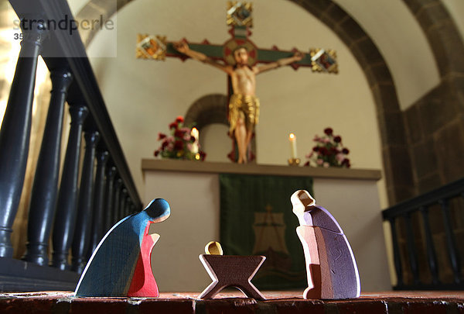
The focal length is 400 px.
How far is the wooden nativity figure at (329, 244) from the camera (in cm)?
68.8
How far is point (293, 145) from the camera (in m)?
4.020
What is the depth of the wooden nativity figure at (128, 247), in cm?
67.8
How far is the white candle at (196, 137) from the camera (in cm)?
380.5
